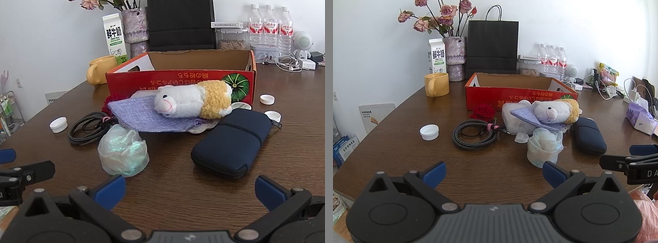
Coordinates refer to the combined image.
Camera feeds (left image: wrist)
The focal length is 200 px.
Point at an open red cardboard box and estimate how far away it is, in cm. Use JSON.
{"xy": [180, 79], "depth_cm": 38.1}
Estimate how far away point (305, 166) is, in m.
0.228
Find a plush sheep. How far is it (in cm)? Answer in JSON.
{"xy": [193, 99], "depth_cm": 28.3}
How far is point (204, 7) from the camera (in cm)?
61.7
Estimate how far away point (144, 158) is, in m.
0.243
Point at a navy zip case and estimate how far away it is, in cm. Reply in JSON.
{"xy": [233, 142], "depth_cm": 23.9}
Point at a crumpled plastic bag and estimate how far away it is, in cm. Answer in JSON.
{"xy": [123, 150], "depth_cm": 21.5}
